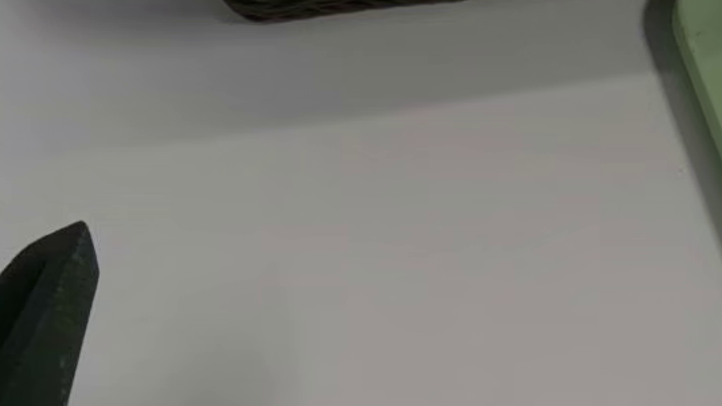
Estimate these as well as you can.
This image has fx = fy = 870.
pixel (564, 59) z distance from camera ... 348 millimeters.
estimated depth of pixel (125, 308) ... 296 millimeters.
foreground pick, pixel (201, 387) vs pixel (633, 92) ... Pixel (201, 387).
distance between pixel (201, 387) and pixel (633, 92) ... 198 millimeters.
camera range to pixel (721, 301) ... 300 millimeters.
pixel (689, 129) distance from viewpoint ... 334 millimeters.
